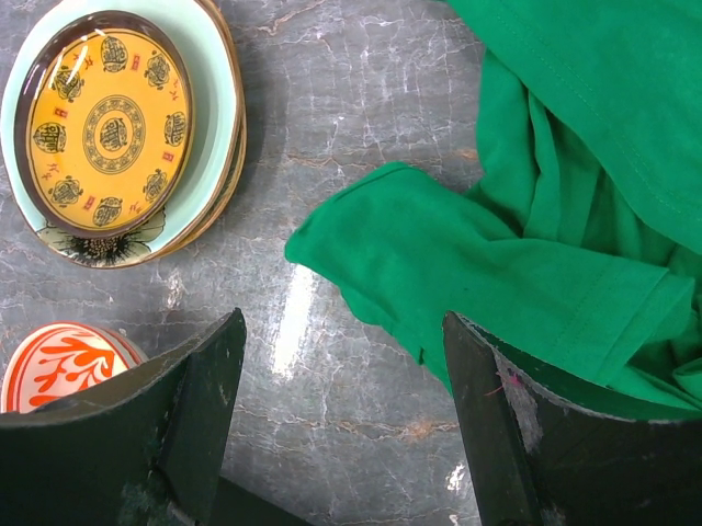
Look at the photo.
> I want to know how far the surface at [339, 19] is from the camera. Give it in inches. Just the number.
10.9
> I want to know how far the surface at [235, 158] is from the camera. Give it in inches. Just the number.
10.5
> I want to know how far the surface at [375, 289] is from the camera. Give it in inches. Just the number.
8.8
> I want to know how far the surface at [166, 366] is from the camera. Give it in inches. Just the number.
3.8
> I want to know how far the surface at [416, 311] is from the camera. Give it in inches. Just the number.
8.6
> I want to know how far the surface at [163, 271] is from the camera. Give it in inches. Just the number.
12.4
